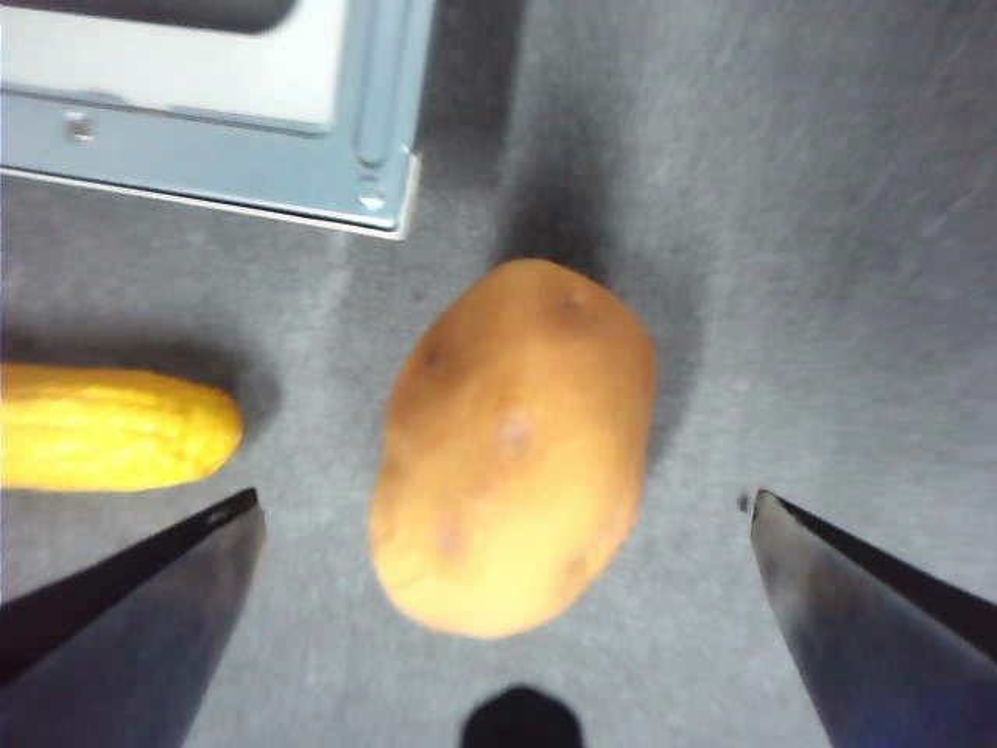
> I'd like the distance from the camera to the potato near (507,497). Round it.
0.15 metres
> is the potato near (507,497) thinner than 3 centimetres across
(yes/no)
no
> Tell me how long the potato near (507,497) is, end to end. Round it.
0.09 metres
